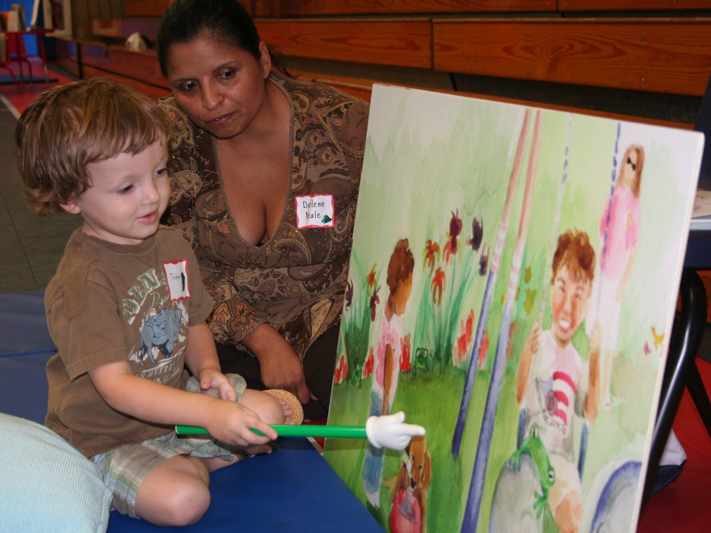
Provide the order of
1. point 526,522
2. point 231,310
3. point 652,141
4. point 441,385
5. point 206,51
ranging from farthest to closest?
1. point 231,310
2. point 206,51
3. point 441,385
4. point 526,522
5. point 652,141

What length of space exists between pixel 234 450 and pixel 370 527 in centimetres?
38

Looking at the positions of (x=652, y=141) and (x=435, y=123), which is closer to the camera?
(x=652, y=141)

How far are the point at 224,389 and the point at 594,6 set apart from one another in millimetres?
1980

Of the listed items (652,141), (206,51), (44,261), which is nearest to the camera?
(652,141)

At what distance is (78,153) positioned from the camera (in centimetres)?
116

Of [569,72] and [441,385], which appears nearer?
[441,385]

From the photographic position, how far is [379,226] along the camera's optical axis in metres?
1.30

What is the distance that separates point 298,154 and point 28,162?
688 millimetres

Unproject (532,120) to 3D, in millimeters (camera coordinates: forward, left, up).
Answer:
(894, -217, 180)

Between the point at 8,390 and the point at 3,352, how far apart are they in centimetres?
28

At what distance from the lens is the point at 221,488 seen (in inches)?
54.4

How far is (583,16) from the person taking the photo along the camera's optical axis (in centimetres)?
270

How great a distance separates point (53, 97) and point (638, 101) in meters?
1.99

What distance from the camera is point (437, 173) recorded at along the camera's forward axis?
111cm

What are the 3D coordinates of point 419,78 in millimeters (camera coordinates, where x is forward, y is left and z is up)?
(3878, -344, 1006)

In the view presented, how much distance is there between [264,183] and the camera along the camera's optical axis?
1.78 meters

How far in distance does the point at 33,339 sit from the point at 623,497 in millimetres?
1912

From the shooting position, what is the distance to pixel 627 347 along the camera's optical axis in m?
0.72

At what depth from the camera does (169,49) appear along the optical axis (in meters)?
1.54

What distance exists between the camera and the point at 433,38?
11.4 ft

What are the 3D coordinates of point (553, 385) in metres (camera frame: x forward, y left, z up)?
(0.81, -0.22, -0.13)

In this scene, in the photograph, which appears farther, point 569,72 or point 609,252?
point 569,72
